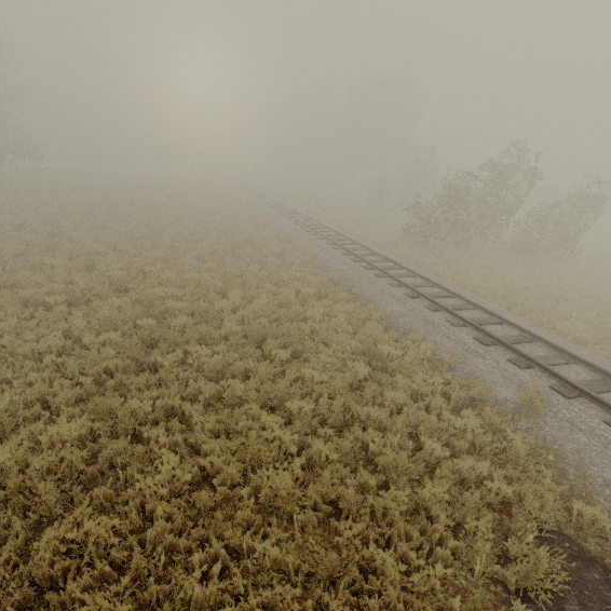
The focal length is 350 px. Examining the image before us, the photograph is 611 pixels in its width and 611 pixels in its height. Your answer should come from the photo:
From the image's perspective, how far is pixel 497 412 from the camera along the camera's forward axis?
7988 millimetres

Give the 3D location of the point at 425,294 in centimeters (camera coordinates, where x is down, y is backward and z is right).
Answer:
(-44, -1338, 457)

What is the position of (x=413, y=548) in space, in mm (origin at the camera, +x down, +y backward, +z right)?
(3530, -5040, 1566)

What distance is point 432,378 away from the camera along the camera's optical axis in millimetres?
9362

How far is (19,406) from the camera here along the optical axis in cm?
661

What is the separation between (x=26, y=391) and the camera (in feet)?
22.6

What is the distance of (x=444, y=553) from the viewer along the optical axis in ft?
16.1

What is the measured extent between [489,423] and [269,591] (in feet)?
18.7

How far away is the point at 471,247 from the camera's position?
85.0 feet

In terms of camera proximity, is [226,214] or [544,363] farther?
[226,214]

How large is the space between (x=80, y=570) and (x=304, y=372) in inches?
202

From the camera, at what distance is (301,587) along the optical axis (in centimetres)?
449

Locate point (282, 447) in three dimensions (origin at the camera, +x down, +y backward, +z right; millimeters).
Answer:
(2555, -6180, -426)

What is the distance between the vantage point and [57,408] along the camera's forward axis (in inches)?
265

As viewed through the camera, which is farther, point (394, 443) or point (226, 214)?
point (226, 214)

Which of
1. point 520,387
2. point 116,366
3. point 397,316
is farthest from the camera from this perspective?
point 397,316

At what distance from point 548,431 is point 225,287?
10.4 metres

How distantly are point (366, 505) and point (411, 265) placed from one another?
15.3m

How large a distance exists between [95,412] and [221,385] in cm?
257

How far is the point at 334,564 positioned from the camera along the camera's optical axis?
14.5ft

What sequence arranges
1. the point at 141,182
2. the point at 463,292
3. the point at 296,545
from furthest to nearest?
1. the point at 141,182
2. the point at 463,292
3. the point at 296,545

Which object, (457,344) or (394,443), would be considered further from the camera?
(457,344)
